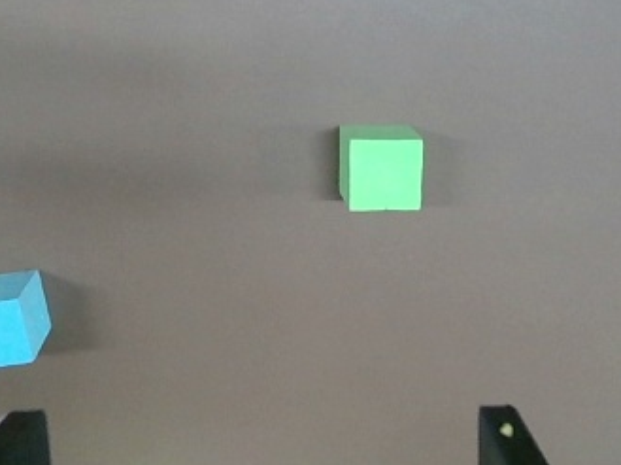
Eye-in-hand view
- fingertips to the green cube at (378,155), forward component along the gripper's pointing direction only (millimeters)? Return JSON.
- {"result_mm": 421}
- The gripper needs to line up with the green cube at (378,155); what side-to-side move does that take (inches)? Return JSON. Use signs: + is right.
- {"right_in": 2.6}
